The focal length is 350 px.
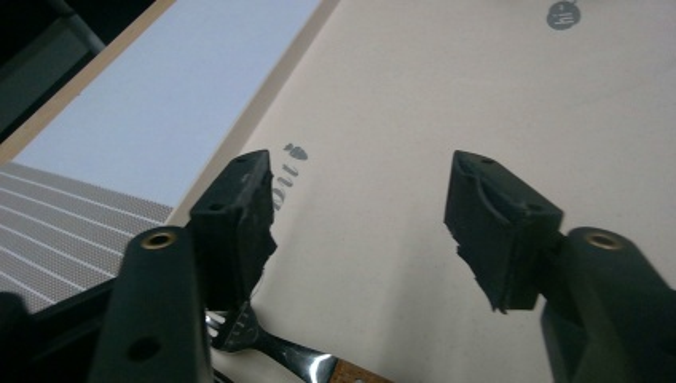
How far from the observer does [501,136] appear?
18.0 cm

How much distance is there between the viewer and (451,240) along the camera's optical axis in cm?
15.6

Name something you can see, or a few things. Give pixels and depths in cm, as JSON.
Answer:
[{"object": "fork", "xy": [279, 351], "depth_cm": 14.1}]

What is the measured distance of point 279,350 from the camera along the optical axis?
0.141 metres

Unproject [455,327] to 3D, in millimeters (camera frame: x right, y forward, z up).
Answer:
(46, 135, -53)

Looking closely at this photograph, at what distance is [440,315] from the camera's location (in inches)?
5.48

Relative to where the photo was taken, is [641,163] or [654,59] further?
[654,59]

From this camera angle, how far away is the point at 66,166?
28.3 centimetres

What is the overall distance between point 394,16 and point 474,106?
0.399 feet

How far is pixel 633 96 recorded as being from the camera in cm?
17.3

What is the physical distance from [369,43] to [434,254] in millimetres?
176

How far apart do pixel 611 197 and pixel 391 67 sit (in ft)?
0.487

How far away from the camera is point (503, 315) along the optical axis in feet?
0.438

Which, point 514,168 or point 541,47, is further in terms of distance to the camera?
point 541,47

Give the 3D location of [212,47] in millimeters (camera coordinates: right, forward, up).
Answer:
(-122, 334, 140)

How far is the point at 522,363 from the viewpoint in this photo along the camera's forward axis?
0.405ft

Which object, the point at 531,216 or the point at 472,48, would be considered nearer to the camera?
the point at 531,216

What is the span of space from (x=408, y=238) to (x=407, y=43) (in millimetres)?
155
